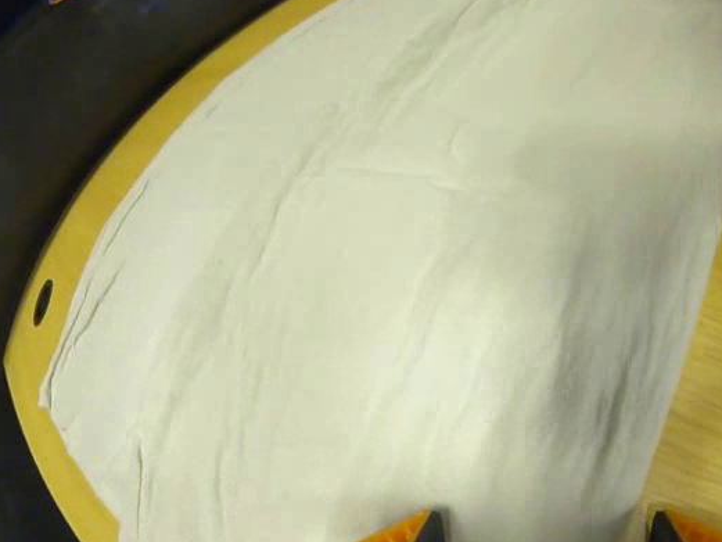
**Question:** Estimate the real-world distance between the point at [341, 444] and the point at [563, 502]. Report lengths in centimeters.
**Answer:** about 9.6 cm

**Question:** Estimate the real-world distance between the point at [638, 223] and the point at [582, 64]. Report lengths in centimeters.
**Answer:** about 12.9 cm

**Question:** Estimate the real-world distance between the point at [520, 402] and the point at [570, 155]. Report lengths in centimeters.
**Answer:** about 13.0 cm

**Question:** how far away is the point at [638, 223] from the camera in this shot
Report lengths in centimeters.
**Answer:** about 15.7 cm

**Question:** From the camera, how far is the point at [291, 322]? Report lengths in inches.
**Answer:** about 8.6 in

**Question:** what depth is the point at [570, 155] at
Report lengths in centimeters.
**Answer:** about 18.6 cm

